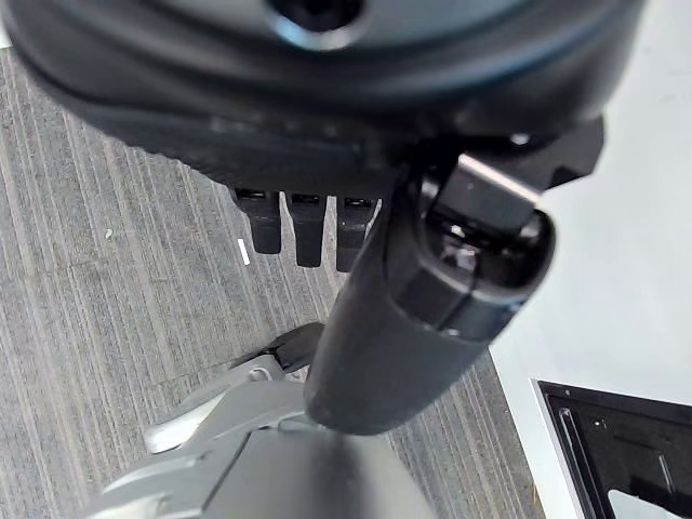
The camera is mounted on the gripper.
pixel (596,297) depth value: 429mm.
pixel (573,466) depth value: 562mm.
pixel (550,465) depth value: 615mm.
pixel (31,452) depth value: 532mm.
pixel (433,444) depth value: 618mm.
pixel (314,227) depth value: 137mm.
